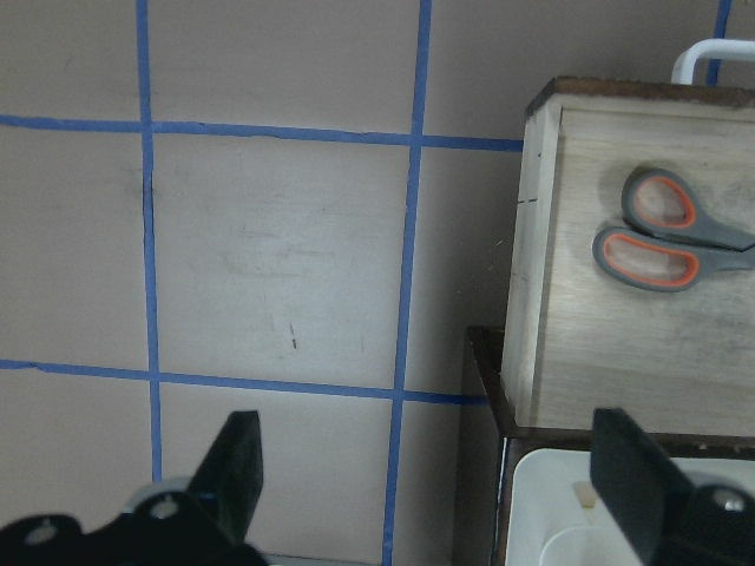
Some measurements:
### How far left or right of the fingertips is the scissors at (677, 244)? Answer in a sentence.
The lateral shift required before the jaws line up with the scissors at (677, 244) is 174 mm right.

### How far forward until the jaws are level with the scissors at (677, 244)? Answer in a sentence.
Along the tool axis, the scissors at (677, 244) sit beyond the tool tip by 213 mm.

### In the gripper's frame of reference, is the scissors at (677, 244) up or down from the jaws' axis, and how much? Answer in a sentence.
In gripper coordinates, the vertical delta from the gripper's pointing axis to the scissors at (677, 244) is 20 mm up.

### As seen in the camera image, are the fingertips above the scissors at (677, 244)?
No.

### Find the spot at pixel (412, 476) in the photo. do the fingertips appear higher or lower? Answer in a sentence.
The fingertips are higher in the photo.

